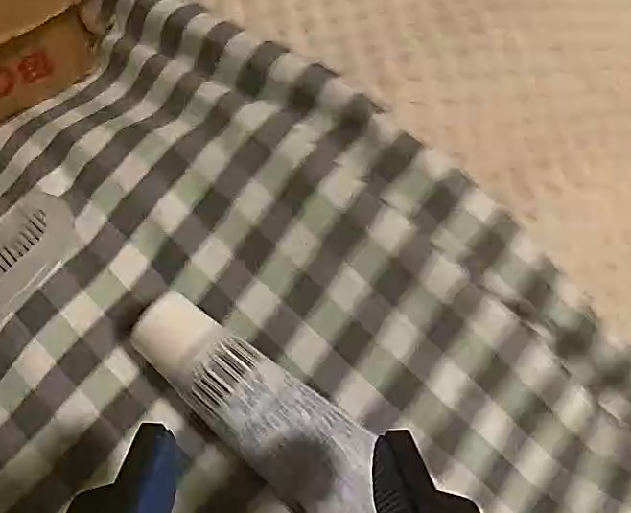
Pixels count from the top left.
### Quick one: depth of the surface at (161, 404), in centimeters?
Roughly 14.3 cm.

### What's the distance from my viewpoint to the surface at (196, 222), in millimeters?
Looks like 164 mm.

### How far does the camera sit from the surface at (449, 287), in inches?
Around 6.2 in.

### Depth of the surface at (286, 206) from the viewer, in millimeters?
Roughly 166 mm.

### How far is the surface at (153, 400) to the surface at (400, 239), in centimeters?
About 7.9 cm, straight-line.

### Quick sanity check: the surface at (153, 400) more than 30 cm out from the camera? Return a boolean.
False

